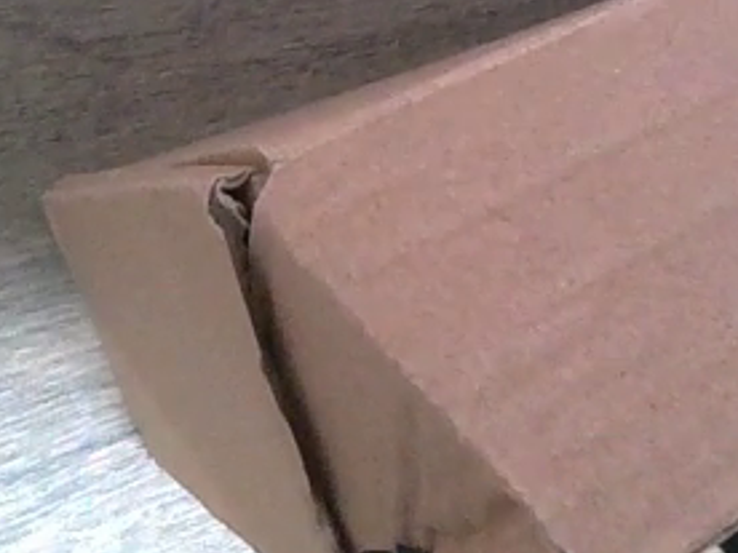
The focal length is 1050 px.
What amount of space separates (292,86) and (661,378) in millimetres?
123

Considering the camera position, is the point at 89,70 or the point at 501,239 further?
the point at 89,70

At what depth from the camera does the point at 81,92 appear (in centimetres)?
17.5

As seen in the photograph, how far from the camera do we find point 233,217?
99 millimetres

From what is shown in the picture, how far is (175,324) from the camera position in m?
0.13

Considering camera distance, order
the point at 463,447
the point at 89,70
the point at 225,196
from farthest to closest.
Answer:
the point at 89,70 → the point at 225,196 → the point at 463,447

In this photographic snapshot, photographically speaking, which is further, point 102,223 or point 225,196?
point 102,223

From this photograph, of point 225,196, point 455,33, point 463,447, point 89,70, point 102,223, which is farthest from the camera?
point 455,33

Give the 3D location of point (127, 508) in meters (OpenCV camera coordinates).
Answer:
(-0.042, 0.040, 0.186)

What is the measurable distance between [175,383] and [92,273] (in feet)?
0.09

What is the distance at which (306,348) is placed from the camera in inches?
3.79

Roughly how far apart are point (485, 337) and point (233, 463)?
6.0cm

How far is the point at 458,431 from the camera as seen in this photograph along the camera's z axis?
0.08 metres

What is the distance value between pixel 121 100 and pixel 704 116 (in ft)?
0.35

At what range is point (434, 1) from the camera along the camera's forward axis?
0.661 feet

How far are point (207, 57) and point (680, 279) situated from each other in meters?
0.12

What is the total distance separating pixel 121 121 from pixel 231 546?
7.9cm

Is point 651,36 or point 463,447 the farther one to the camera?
point 651,36

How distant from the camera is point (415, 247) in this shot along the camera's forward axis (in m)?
0.09

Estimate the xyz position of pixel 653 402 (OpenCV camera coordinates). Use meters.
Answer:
(0.022, 0.010, 0.080)

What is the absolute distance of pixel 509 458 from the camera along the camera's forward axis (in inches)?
3.00

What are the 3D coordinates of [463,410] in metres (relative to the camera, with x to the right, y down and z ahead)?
(0.007, 0.010, 0.079)

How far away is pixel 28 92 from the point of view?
171 millimetres
